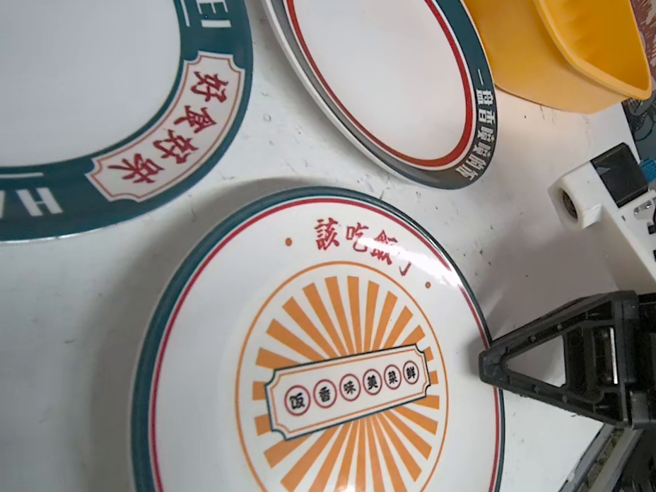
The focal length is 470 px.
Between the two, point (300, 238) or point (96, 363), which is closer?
point (96, 363)

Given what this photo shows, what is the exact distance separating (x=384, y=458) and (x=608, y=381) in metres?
0.120

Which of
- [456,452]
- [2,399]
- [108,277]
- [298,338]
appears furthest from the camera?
[456,452]

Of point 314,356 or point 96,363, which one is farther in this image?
point 314,356

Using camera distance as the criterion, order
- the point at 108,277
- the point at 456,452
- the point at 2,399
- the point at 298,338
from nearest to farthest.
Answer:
the point at 2,399, the point at 108,277, the point at 298,338, the point at 456,452

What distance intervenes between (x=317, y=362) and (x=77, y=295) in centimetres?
8.5

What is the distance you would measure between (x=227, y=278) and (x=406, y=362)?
0.317 ft

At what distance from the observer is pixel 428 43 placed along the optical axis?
32.8 cm

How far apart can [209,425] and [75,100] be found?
4.40 inches

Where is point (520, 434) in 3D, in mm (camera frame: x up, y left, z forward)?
(-113, -122, 278)

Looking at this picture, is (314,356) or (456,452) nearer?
(314,356)

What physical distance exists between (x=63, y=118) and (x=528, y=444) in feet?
0.910

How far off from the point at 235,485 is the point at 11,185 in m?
0.109

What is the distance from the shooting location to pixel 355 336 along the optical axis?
0.737 ft

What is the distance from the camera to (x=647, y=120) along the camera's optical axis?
0.606 m

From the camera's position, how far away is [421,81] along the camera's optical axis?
312 mm

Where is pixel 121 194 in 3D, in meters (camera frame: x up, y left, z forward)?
(0.014, 0.062, 0.179)

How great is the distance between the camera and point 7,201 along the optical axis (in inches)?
6.48

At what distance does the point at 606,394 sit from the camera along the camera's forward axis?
215 millimetres

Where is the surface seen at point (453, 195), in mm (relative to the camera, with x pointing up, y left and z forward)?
(31, -83, 306)

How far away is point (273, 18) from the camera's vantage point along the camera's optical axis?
0.771 ft

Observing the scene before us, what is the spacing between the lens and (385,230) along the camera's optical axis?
0.244m

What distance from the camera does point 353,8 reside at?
295mm
